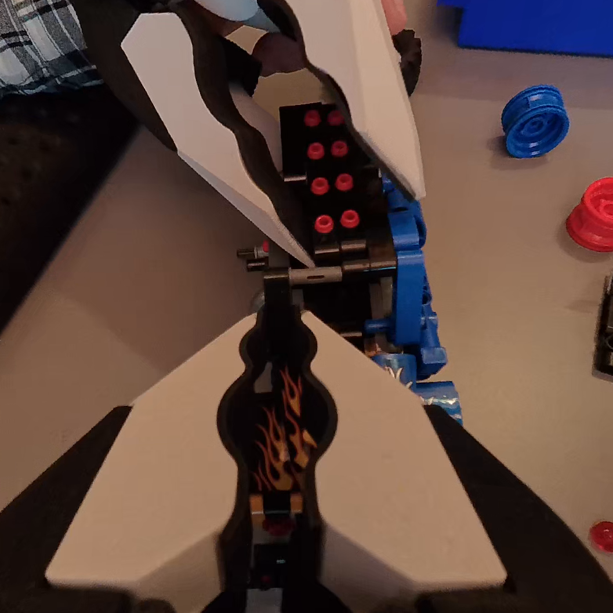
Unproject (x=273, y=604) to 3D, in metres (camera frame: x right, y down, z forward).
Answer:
(-0.014, 0.117, 0.168)

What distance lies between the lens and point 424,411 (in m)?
0.09

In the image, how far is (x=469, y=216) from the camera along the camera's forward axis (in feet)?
0.89

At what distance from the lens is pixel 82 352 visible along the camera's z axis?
0.23 m

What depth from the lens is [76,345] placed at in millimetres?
232

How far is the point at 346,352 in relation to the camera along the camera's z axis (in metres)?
0.11

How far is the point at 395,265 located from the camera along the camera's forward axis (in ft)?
0.48

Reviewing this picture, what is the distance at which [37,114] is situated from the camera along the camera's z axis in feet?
0.98

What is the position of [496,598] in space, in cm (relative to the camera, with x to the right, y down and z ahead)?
(2.5, 3.9, 5.9)

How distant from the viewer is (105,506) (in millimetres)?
68

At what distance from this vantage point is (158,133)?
0.17m
